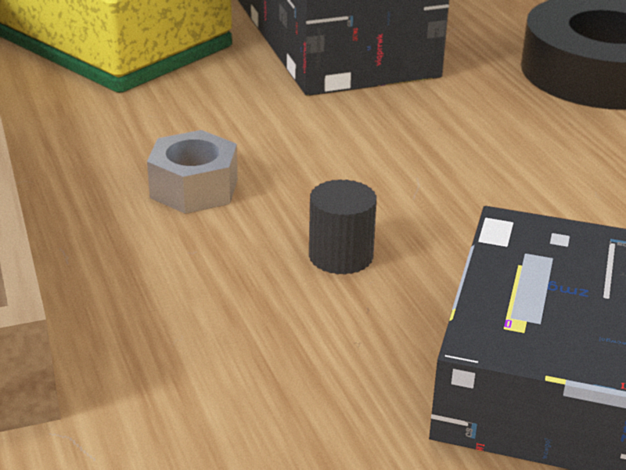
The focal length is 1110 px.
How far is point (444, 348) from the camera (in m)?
0.251
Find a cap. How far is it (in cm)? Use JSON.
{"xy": [342, 226], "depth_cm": 30.9}
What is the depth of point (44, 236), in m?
0.332
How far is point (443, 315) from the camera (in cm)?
30.4
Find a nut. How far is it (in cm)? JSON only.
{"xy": [192, 181], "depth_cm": 33.8}
